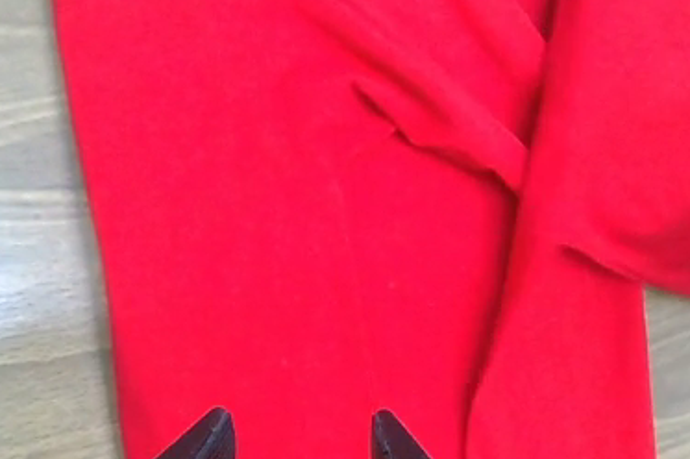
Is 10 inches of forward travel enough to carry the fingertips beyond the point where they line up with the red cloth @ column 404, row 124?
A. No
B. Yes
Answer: B. Yes
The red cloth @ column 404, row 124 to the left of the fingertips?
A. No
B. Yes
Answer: A. No
